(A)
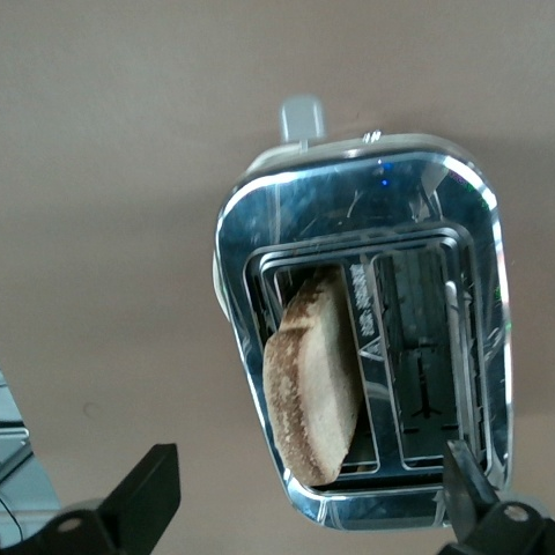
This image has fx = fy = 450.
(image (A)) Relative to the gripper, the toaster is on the right.
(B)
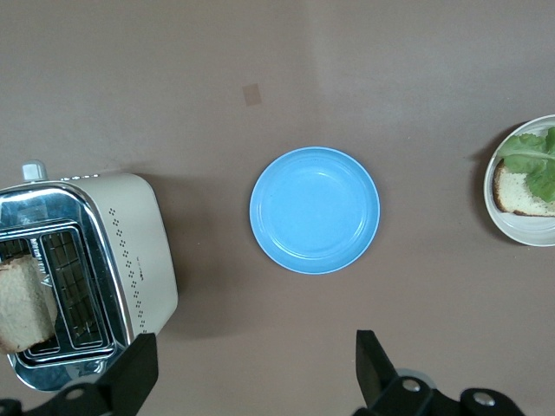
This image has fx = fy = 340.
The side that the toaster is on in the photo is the left.
